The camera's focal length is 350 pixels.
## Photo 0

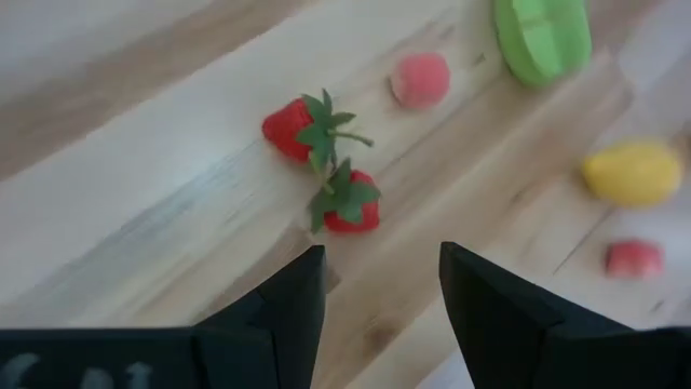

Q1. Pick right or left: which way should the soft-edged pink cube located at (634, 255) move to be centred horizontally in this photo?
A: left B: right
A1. A: left

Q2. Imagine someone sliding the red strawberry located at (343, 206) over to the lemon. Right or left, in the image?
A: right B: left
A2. A: right

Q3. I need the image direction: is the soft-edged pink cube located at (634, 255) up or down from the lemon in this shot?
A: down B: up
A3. A: down

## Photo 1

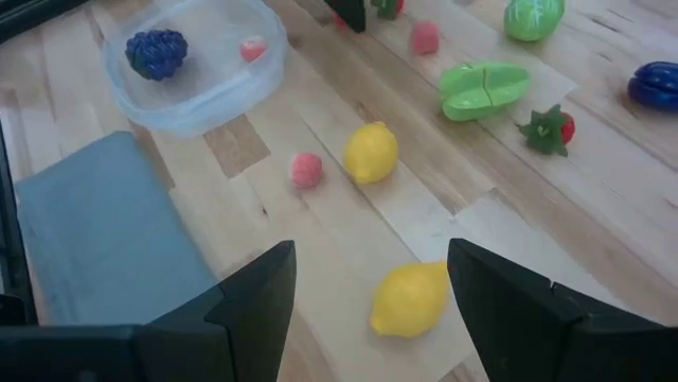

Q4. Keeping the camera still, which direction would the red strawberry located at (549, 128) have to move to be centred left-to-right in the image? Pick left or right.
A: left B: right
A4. A: left

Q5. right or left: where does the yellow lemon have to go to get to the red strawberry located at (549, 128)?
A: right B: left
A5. A: right

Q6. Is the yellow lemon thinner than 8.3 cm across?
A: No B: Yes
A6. B: Yes

